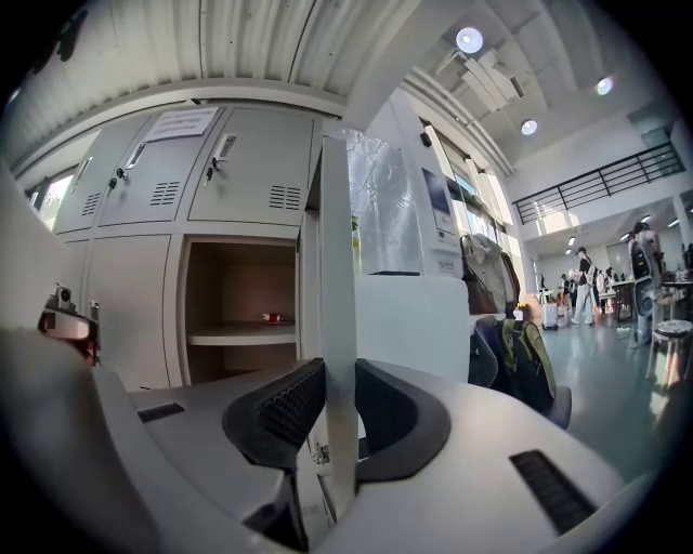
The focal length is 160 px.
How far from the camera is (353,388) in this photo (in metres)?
0.10

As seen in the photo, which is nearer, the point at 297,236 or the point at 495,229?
the point at 297,236

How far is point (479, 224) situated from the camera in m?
2.53

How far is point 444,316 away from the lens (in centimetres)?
45.4

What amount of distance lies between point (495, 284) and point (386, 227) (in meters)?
1.72

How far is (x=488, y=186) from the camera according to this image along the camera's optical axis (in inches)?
120.73

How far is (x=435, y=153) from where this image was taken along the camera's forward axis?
1.75m

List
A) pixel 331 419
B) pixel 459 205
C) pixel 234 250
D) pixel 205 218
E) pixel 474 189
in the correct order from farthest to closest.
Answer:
pixel 474 189
pixel 459 205
pixel 234 250
pixel 205 218
pixel 331 419

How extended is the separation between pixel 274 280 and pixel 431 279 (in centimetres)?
56.9

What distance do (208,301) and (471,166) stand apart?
5.08m

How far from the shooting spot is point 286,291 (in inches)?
25.27

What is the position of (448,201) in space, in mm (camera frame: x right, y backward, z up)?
(1122, -1519, 793)

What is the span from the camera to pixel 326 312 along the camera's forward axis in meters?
0.10

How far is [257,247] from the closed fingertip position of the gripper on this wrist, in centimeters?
33.2

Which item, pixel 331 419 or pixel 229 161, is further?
pixel 229 161

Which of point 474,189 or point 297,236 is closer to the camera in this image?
point 297,236

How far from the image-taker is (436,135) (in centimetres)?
247.7

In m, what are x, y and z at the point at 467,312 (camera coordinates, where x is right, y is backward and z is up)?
(0.426, -0.489, -0.130)

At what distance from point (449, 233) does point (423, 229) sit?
1.356 ft

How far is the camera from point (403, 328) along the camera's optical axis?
40.0 centimetres

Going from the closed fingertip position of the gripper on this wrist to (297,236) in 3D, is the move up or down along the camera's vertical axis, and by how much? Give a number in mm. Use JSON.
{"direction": "up", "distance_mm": 138}

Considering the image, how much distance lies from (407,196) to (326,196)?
66.0 centimetres

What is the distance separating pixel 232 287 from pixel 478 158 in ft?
17.01

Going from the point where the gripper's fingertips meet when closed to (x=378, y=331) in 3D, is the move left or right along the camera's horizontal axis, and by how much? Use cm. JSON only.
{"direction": "right", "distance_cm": 8.8}

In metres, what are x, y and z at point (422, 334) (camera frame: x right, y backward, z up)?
(0.215, -0.415, -0.166)

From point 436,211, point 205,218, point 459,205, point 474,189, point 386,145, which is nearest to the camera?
point 205,218

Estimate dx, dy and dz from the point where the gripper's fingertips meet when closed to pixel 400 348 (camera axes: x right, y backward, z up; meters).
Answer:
(0.147, -0.280, -0.136)
